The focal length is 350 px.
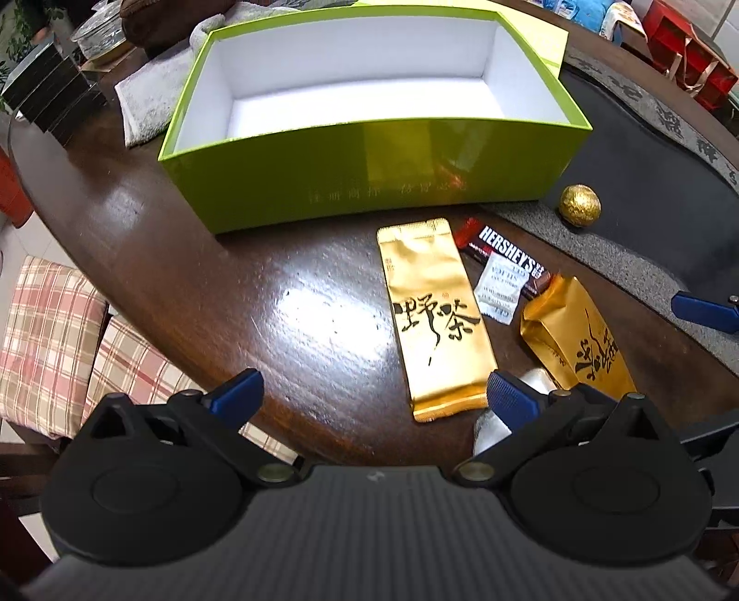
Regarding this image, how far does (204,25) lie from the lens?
34.1cm

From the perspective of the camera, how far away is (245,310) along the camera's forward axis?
239 mm

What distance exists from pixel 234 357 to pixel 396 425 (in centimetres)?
12.2

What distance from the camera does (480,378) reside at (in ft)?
0.648

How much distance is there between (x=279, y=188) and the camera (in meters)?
0.221

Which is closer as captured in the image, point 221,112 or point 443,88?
point 221,112

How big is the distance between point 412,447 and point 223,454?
0.169m

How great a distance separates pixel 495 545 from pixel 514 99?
34.4cm

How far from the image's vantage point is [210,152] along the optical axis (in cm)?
17.5

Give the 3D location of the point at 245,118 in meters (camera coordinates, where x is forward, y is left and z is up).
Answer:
(0.305, 0.135, 0.177)

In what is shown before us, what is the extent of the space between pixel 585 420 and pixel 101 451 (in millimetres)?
124

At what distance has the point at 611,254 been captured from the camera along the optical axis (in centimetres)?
25.9

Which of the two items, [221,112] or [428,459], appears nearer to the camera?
[428,459]

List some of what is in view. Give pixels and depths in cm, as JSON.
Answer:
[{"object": "open green box", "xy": [370, 171], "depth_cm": 21.9}, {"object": "grey cloth", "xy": [152, 102], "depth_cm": 31.4}, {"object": "silver packet", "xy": [494, 432], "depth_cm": 19.0}, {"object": "gold foil ball", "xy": [580, 206], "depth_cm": 24.4}, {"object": "small white sachet", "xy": [501, 291], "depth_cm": 23.3}]

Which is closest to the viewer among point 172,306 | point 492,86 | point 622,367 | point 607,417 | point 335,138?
point 607,417

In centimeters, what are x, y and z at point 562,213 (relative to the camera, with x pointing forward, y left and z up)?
(26.2, -16.2, 6.6)

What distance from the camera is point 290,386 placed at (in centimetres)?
22.2

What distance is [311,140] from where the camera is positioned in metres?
0.184
